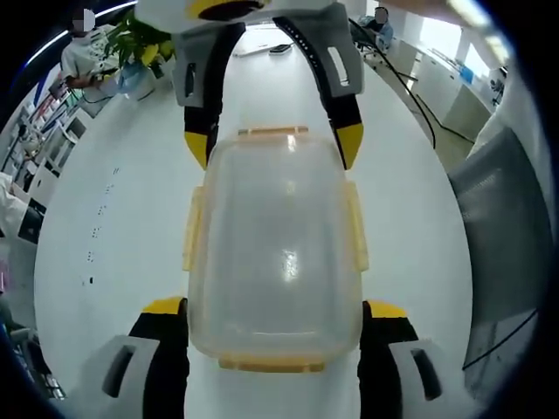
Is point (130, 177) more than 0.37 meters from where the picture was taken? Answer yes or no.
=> no
